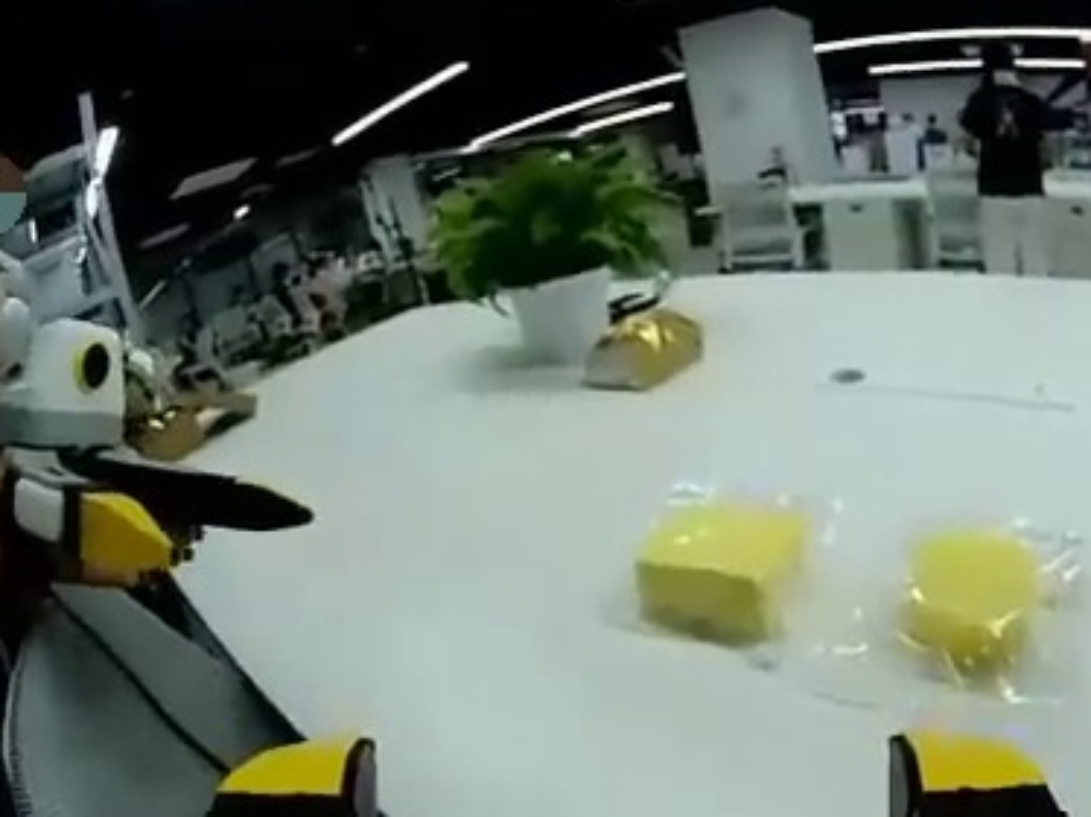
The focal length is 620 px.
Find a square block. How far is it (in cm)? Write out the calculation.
Pixel: (721, 567)
Edges: (636, 558), (792, 581)
Size in pixels = √((792 − 636)² + (581 − 558)²) = 158 px
Real size ≈ 9.3 cm
Distance = focal length × real size ÷ size in pixels = 620 × 9.3 ÷ 158 = 36.5 cm
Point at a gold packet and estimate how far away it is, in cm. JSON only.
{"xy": [646, 348], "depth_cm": 73.8}
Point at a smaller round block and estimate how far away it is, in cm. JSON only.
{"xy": [972, 593], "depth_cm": 27.7}
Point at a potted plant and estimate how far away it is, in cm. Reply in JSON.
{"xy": [549, 229], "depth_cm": 77.8}
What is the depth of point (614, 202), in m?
0.845
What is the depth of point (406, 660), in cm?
38.4
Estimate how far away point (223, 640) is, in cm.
43.8
